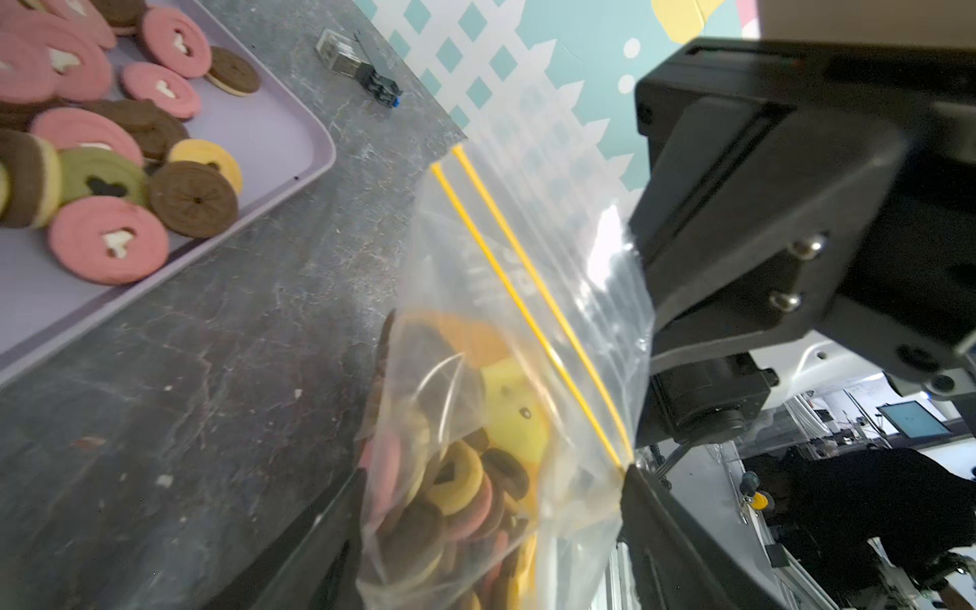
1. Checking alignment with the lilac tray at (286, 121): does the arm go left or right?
My answer: left.
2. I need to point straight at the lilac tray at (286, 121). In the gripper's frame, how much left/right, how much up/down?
Move 14.5 cm to the left and 8.2 cm up.
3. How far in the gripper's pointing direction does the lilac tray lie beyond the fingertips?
Estimated 20.5 cm.
